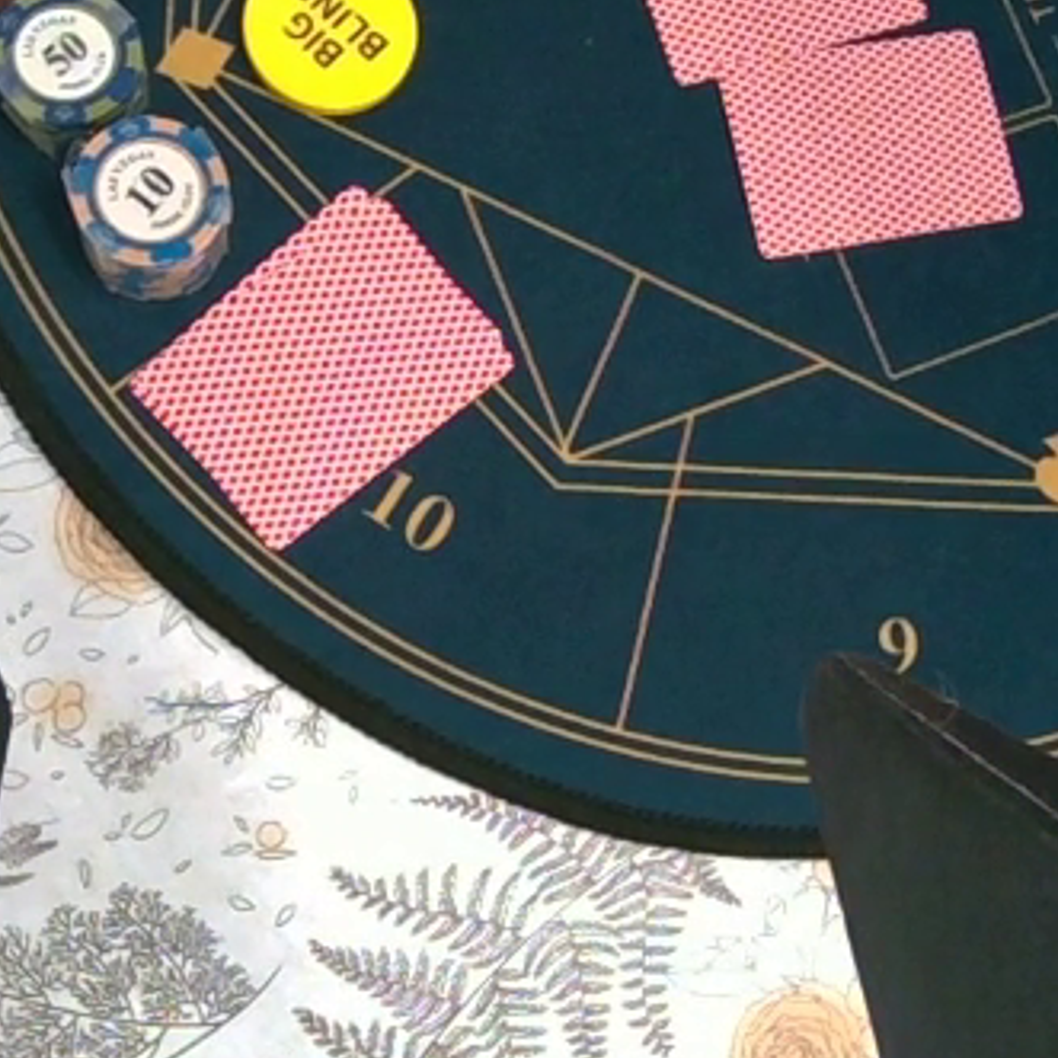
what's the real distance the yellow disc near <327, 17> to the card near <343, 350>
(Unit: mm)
Approximately 98 millimetres.
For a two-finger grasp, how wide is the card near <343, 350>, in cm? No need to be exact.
Approximately 9 centimetres.
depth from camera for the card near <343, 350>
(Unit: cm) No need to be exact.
Approximately 39 centimetres.
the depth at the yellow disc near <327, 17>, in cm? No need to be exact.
Approximately 40 centimetres.
